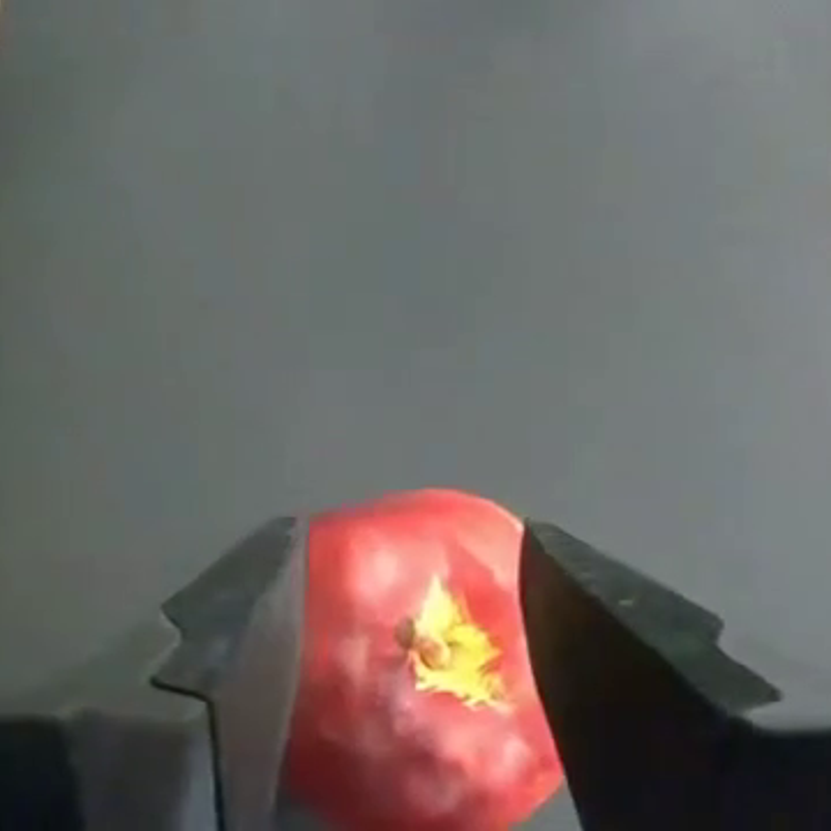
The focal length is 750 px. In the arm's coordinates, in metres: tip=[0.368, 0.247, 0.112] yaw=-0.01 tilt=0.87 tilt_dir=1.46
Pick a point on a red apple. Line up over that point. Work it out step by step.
Red apple: at (421, 753)
Going straight down, the gripper lands at: (382, 612)
Gap right in the picture ≈ 0.006 m
Gap up in the picture ≈ -0.025 m
Picture right, in the arm's axes = (cos(yaw), sin(yaw)) = (cos(-0.01), sin(-0.01)) = (1.000, -0.010)
Picture up, in the arm's axes = (-sin(yaw), cos(yaw)) = (0.010, 1.000)
Move = gap right × picture right + gap up × picture up = 0.006 × (1.000, -0.010) + (-0.025) × (0.010, 1.000) = (0.006, -0.025) m
Goal = tip + move = (0.368, 0.247) + (0.006, -0.025) = (0.374, 0.222) m
Distance to move = √(0.006² + (-0.025)²) = 0.026 m
Lined up before the move (within 0.02 m)? 0.026 ≥ 0.02, so no
